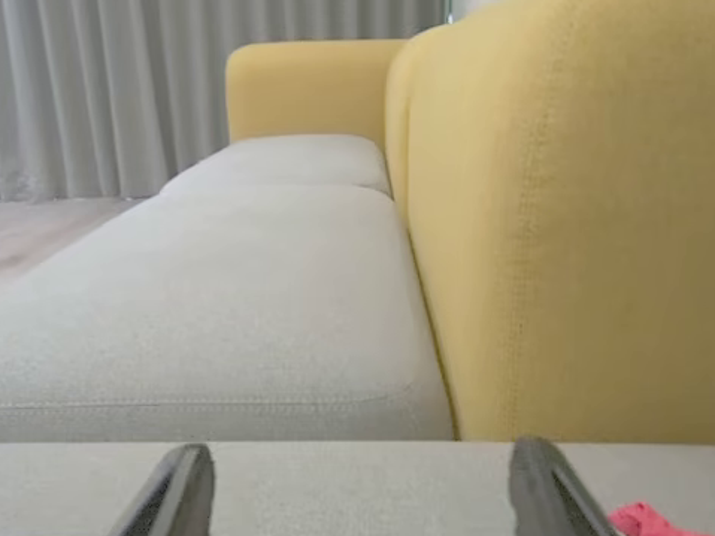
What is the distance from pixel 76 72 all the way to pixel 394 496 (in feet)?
12.39

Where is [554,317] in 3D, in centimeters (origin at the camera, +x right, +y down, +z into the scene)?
(14.7, 3.7, 55.2)

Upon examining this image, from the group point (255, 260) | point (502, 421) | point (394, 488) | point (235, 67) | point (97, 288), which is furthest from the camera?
point (235, 67)

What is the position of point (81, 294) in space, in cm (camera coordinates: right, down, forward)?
(-30.5, 3.0, 81.6)

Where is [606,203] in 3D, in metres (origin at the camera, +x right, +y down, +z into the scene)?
(0.172, -0.043, 0.525)

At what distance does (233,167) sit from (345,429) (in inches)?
58.00

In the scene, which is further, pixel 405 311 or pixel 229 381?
pixel 405 311

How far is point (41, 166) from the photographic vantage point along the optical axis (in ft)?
12.62

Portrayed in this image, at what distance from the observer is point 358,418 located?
625mm

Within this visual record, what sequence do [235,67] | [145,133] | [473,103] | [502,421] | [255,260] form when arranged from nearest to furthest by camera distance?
[502,421]
[473,103]
[255,260]
[235,67]
[145,133]

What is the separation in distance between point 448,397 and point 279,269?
0.27 metres

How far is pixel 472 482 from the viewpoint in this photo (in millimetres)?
406

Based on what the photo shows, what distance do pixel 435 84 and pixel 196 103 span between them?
9.542 ft

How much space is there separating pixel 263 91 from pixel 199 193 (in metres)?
1.51

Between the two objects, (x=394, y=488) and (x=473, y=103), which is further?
(x=473, y=103)

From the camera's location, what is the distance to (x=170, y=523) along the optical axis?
8.8 cm

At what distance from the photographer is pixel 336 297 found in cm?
82.4

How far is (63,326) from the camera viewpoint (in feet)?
2.40

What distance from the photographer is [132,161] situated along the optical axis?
3840mm

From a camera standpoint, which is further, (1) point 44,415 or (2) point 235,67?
(2) point 235,67

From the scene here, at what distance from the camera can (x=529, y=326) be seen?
56.3 cm

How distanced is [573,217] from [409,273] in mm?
524

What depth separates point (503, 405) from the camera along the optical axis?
1.946 feet
